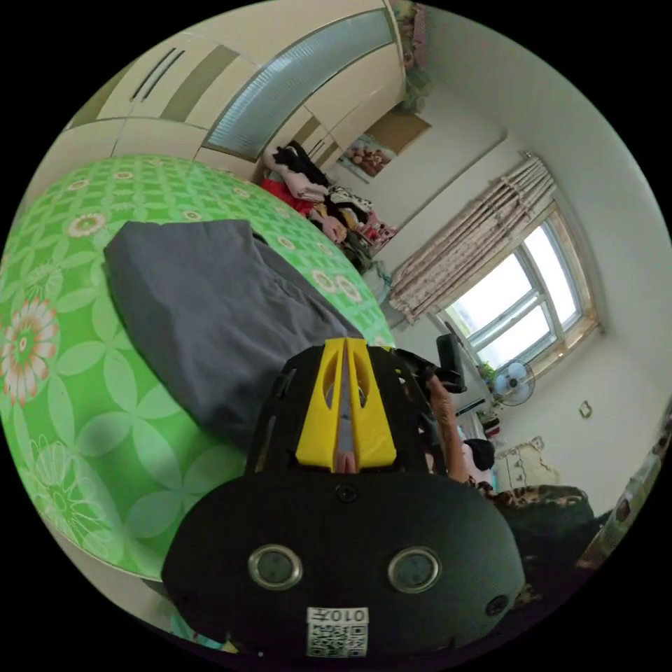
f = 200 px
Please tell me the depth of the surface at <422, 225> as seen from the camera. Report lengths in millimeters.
1886 mm

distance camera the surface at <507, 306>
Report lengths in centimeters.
223.9 cm

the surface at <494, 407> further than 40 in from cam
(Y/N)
Y

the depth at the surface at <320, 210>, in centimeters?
166.2 cm

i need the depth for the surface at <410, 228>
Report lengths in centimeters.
195.2 cm

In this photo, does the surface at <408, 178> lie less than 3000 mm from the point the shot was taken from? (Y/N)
Y

